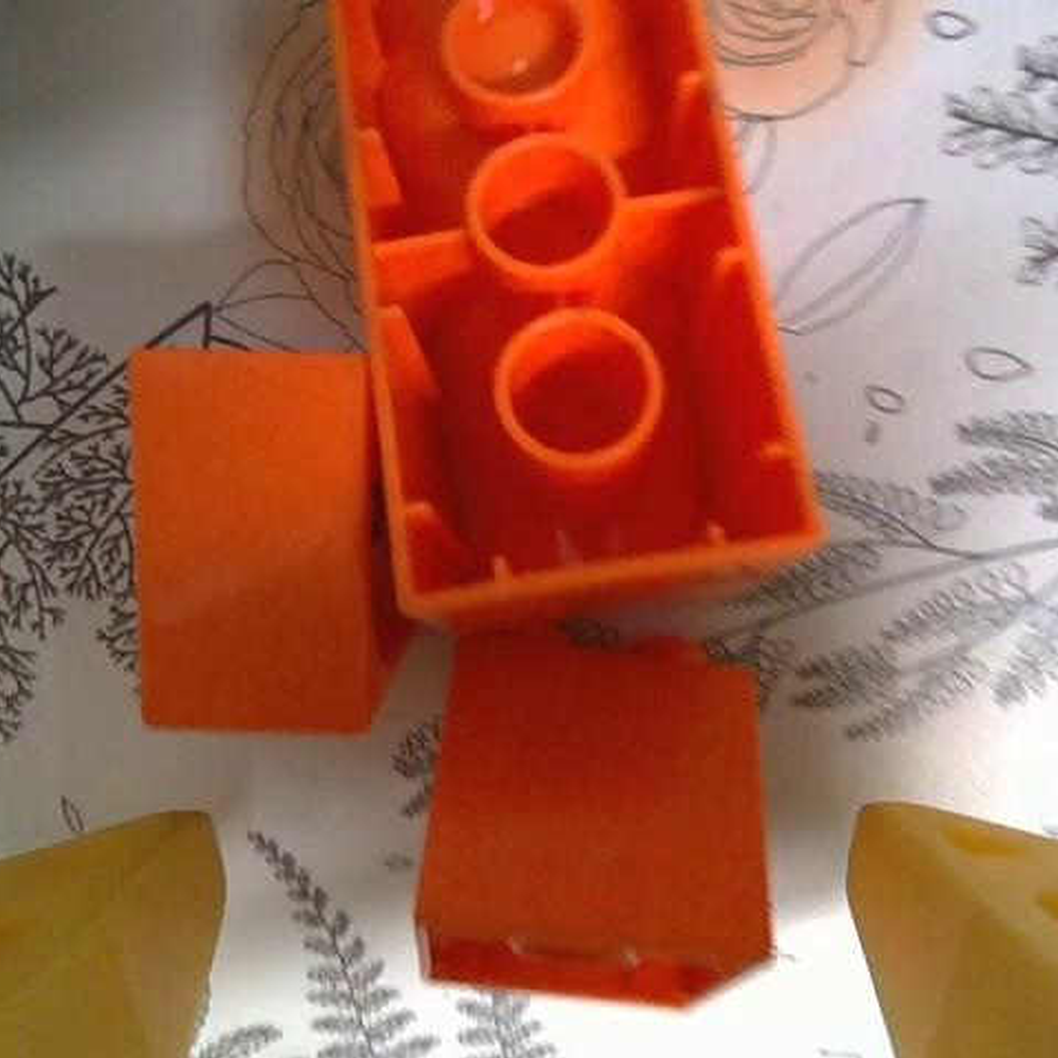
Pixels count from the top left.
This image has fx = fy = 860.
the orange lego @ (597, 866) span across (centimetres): 3.1
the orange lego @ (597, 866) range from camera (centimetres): 7.8
